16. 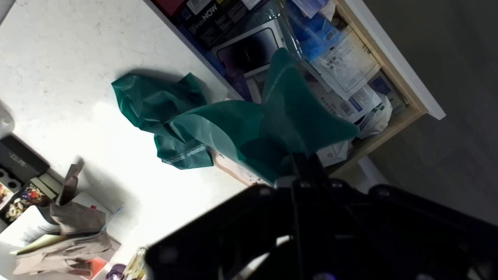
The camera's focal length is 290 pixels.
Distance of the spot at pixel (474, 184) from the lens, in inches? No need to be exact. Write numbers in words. Sixty-five inches.
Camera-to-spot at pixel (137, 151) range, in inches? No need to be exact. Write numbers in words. Twenty-six inches.
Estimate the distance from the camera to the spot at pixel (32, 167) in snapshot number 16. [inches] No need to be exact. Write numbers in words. Twenty-six inches.
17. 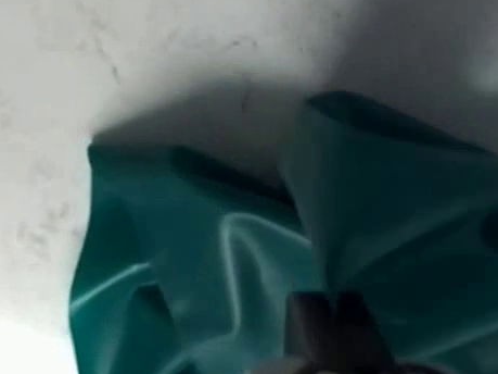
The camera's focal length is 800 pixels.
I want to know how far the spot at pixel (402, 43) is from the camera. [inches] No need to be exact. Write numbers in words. Eleven inches.
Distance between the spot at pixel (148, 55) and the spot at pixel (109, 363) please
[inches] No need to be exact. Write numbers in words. Four inches.
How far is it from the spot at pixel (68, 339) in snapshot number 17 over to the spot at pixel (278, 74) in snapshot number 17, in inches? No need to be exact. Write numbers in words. Five inches.
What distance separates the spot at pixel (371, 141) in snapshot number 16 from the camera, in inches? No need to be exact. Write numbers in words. Thirty inches.
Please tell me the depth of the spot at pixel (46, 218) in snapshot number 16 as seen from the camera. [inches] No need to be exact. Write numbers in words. Twenty-five inches.
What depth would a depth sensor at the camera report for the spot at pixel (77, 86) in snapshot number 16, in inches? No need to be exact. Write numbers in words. Twenty-four inches.
